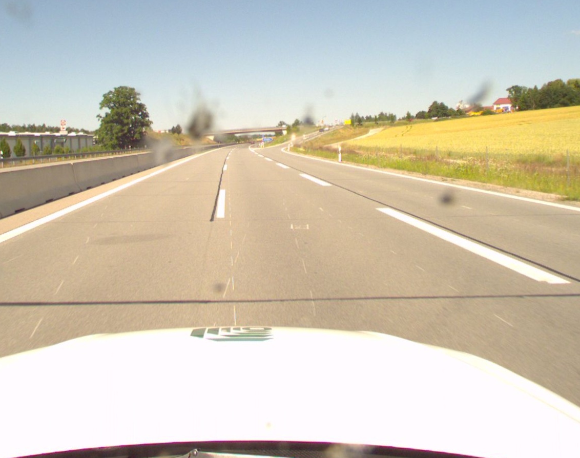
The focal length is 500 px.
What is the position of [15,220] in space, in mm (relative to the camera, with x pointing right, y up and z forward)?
(-5787, 133, 9871)

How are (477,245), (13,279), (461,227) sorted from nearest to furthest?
(13,279)
(477,245)
(461,227)

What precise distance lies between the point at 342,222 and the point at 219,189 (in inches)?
286

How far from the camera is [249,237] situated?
8053 mm

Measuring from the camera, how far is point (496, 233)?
28.1 feet

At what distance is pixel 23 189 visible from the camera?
11.9m

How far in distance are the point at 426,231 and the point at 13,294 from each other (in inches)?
249

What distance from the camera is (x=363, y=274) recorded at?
5.99 metres

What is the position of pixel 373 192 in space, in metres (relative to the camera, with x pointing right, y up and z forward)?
(2.34, 1.11, 15.03)

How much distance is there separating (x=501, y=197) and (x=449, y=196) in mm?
1204

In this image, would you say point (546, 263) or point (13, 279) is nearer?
point (13, 279)

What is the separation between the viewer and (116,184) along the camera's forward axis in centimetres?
1787

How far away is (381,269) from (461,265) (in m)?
1.03

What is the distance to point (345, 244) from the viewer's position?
7.64 metres

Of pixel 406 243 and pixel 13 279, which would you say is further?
pixel 406 243

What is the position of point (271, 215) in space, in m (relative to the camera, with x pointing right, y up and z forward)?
(-0.44, 0.28, 10.28)

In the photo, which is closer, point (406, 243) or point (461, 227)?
point (406, 243)

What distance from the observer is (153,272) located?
19.3 feet

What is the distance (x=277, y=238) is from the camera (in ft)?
26.0

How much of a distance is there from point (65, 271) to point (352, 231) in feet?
15.2

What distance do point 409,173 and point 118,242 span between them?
691 inches

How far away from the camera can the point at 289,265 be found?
6.29 m

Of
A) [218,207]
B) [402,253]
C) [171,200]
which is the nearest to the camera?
[402,253]
